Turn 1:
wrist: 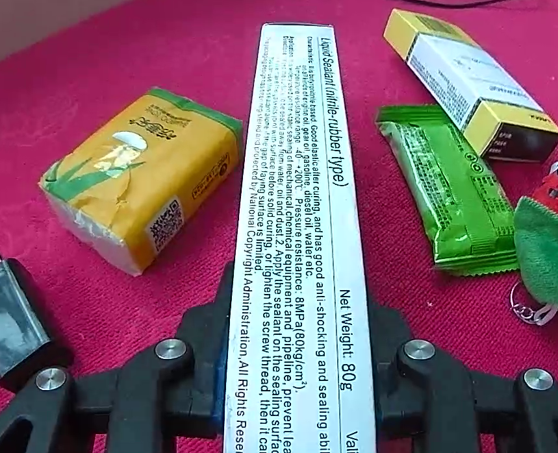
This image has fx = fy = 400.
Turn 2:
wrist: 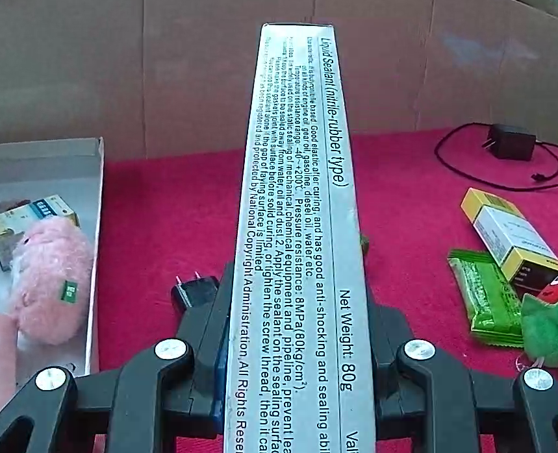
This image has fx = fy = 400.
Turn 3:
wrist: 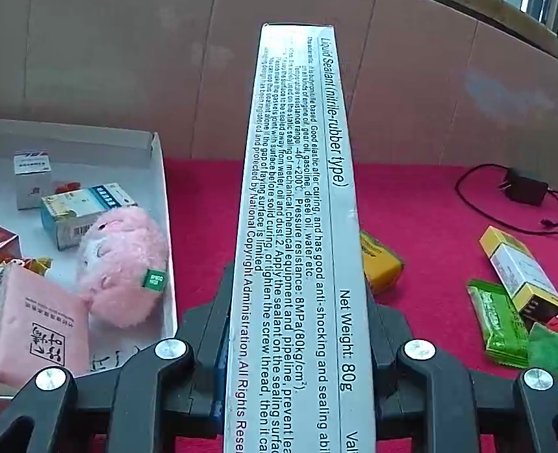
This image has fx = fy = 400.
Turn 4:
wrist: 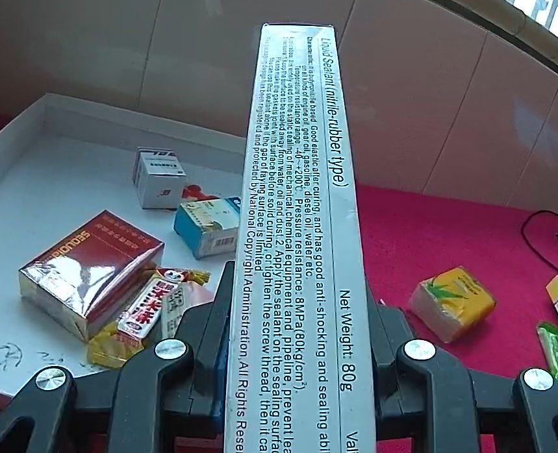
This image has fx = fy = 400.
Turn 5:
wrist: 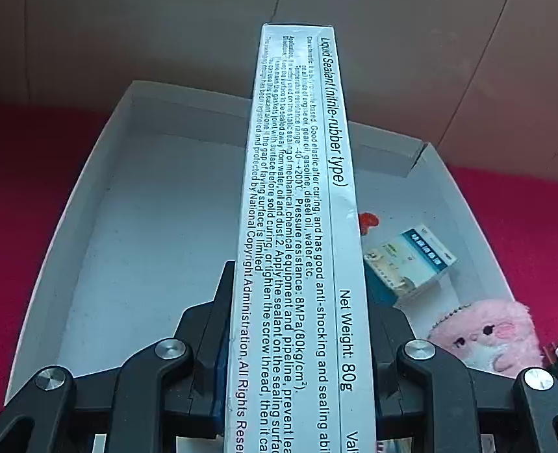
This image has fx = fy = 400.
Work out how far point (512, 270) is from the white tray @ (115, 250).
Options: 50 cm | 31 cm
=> 31 cm
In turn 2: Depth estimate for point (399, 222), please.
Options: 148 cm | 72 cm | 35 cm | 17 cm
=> 35 cm
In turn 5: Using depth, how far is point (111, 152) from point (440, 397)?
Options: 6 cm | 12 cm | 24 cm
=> 24 cm
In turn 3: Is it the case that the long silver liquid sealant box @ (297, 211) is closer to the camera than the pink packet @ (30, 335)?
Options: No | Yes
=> Yes
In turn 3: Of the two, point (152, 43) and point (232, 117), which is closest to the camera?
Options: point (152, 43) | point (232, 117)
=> point (152, 43)
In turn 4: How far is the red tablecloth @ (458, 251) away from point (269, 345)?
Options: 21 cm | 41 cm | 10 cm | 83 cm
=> 41 cm
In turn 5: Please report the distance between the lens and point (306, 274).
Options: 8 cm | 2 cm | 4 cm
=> 8 cm
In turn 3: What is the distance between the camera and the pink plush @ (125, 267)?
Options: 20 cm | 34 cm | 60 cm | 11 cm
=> 20 cm
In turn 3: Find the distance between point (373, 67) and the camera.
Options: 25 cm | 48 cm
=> 48 cm
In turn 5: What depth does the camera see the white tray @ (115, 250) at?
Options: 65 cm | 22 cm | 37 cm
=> 22 cm
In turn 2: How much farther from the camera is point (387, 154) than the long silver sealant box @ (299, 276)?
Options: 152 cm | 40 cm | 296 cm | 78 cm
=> 40 cm
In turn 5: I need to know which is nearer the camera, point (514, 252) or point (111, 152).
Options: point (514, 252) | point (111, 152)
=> point (111, 152)
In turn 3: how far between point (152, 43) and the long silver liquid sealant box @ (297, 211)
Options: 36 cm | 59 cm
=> 36 cm
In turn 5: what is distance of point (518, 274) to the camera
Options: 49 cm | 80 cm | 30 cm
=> 30 cm
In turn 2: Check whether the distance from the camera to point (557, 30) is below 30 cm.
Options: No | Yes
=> No
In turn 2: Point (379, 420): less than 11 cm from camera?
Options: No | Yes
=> Yes
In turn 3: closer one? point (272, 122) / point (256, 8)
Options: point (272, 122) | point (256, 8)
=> point (272, 122)
